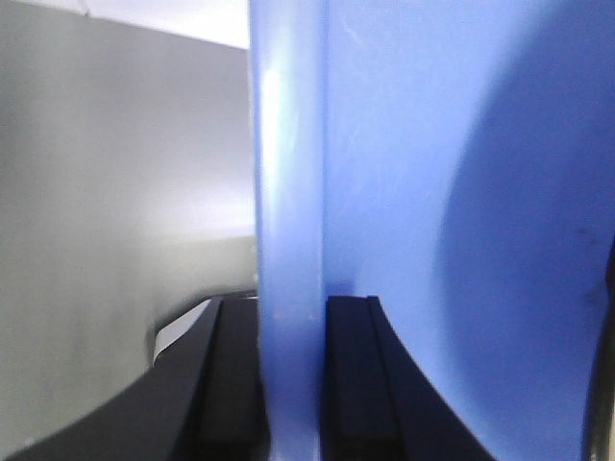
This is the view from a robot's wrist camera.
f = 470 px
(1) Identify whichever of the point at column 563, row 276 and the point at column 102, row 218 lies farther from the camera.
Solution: The point at column 102, row 218
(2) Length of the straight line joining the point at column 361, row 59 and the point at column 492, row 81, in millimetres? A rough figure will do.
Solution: 46 millimeters
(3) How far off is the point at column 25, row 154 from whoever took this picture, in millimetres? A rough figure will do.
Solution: 960 millimeters
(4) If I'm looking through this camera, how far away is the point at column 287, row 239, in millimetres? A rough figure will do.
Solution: 92 millimeters
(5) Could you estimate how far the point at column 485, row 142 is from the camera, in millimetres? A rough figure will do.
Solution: 150 millimeters
